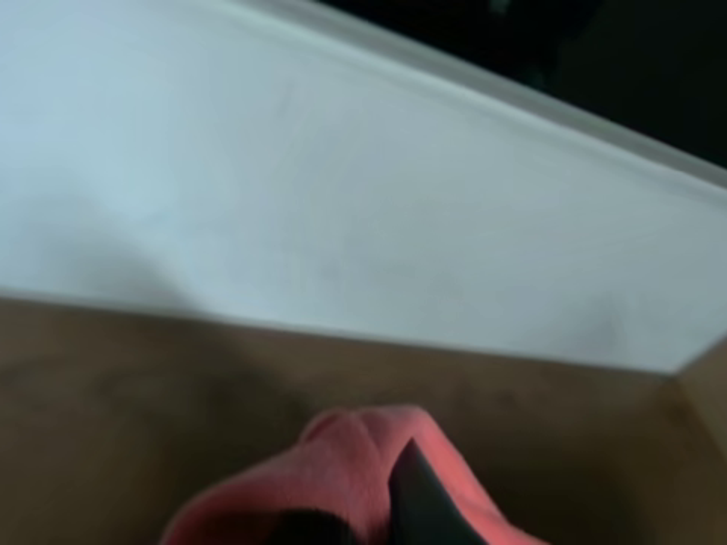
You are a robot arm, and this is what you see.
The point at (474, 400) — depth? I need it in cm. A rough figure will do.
71 cm
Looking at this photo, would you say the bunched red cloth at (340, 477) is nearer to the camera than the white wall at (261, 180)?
yes
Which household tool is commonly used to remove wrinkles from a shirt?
A clothes iron
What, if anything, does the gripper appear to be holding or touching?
Apparently a piece of soft fabric
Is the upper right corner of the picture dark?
Yes, it is nearly black.
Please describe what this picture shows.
A blurry close view shows a bunched pinkish-red cloth at the bottom, in front of a brown surface and a pale, wall-like panel with a dark area above it.
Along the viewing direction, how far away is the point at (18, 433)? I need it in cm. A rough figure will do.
44 cm
